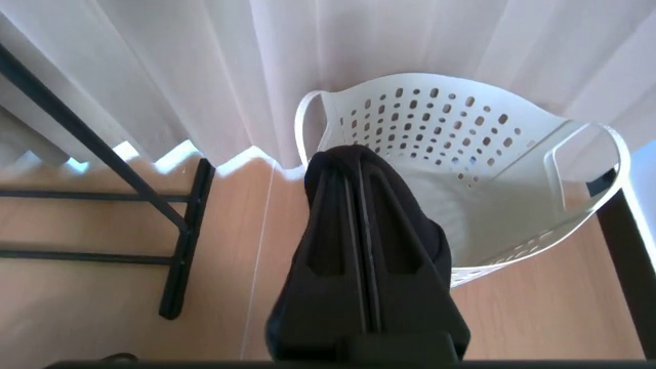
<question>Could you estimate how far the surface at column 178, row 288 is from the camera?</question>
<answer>~75.4 cm</answer>
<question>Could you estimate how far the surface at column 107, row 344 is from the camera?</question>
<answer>~71.5 cm</answer>
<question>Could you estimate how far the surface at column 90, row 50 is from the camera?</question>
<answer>~63.4 cm</answer>
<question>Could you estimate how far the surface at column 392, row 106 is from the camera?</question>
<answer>~69.8 cm</answer>
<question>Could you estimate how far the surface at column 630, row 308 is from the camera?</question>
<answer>~71.8 cm</answer>
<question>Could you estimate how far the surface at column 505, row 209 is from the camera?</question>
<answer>~67.3 cm</answer>
